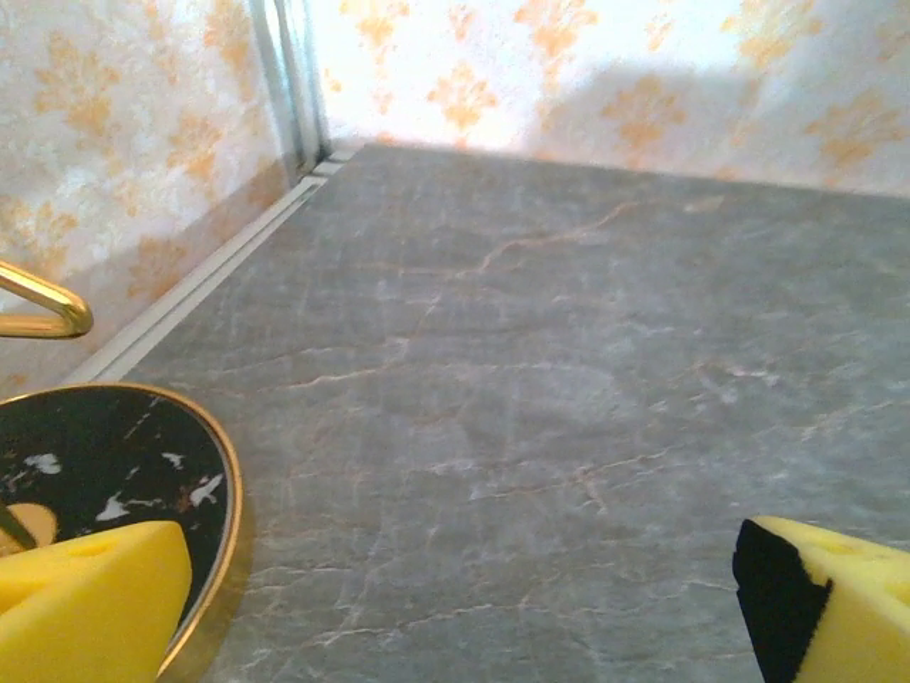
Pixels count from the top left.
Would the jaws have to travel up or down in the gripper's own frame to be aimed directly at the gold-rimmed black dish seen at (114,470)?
Down
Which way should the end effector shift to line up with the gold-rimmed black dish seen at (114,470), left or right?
Left
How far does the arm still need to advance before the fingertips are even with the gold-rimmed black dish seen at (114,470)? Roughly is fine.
Approx. 9 cm
